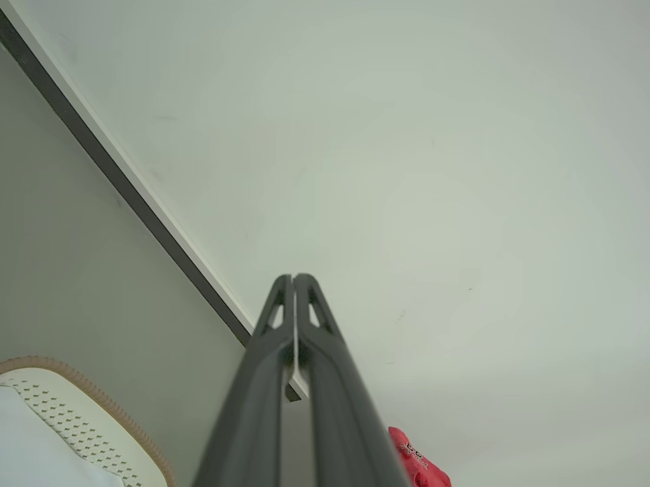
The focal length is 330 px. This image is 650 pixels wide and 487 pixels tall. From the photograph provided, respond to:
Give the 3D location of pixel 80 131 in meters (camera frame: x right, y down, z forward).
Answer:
(-0.471, -0.219, 0.588)

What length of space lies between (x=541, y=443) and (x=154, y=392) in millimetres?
1175

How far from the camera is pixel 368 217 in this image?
2.251ft

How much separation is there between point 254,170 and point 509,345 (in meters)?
0.75

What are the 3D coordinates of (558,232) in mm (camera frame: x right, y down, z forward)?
(460, -21, 695)

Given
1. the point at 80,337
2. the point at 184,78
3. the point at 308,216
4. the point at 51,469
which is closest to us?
the point at 51,469

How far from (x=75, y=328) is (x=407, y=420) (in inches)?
37.71

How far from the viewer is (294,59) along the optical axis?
0.54m

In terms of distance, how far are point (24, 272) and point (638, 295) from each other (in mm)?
1185

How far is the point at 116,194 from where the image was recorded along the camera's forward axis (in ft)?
2.13

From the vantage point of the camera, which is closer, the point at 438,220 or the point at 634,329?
the point at 438,220

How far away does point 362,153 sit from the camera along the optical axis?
0.62 m

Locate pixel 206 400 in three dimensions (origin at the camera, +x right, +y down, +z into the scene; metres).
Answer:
(-0.262, 0.350, 0.688)

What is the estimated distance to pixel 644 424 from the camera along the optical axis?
1001 mm

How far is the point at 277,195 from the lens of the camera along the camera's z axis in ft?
2.17

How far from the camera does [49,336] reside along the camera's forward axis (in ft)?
1.42

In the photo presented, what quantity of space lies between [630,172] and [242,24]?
0.72 meters

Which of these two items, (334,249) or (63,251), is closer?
(63,251)

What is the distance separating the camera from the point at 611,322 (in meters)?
0.81

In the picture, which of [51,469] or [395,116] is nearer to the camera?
[51,469]

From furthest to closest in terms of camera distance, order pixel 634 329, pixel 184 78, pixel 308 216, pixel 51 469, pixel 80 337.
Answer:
pixel 634 329
pixel 308 216
pixel 184 78
pixel 80 337
pixel 51 469

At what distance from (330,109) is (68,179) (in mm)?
495

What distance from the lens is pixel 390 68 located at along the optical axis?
1.811ft
